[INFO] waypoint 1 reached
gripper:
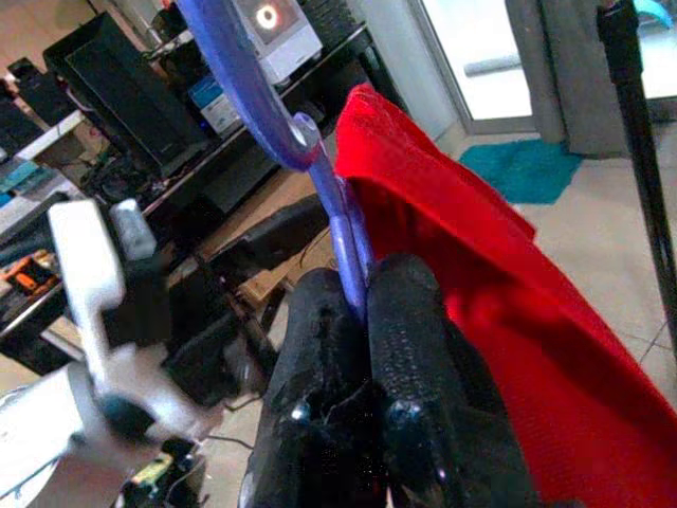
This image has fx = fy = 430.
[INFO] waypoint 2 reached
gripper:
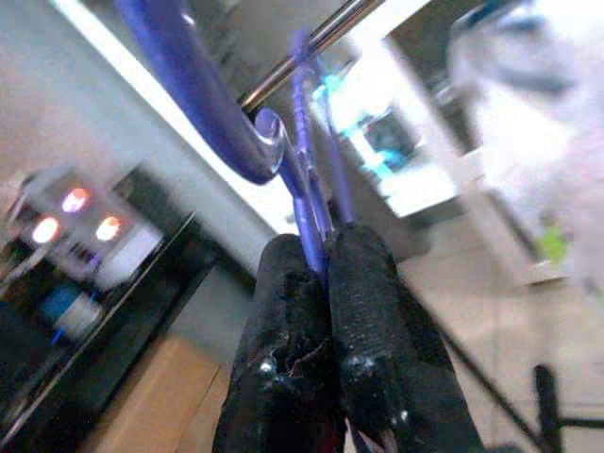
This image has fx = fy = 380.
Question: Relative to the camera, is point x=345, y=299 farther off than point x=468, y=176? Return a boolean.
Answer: false

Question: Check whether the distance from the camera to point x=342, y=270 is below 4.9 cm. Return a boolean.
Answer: false

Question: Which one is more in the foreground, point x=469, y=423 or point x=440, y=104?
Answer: point x=469, y=423

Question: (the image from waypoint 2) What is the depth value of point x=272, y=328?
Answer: roughly 6.2 cm

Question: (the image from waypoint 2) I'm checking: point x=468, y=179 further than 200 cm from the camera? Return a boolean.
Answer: false

